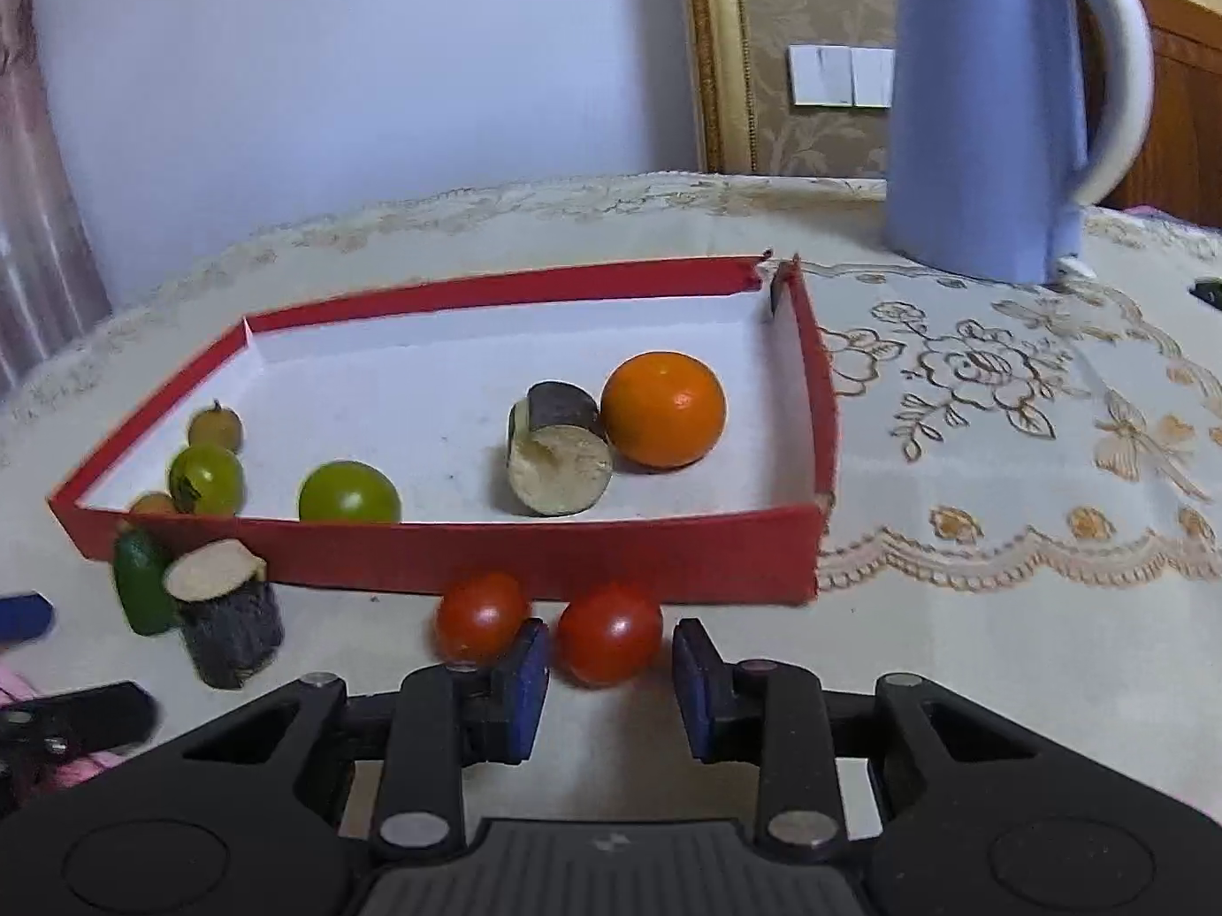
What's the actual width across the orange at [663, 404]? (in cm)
Somewhere near 4.2 centimeters.
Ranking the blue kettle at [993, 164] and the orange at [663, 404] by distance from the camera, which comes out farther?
I'd go with the blue kettle.
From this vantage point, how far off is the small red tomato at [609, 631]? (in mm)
Approximately 156 millimeters.
